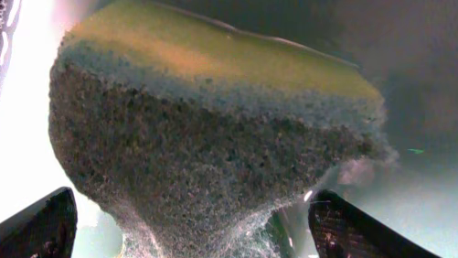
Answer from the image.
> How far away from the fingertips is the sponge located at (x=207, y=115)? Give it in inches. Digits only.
1.8
